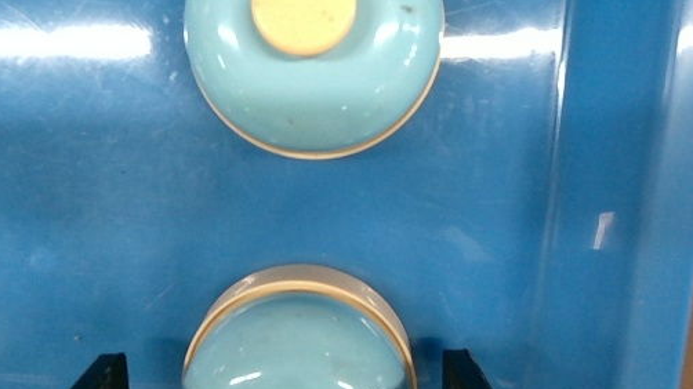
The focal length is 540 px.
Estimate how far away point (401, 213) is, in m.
0.147
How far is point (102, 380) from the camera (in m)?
0.131
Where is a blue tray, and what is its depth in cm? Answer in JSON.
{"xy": [2, 192], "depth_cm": 15.2}
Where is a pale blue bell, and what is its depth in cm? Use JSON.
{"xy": [314, 40], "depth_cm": 10.0}
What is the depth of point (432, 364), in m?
0.151
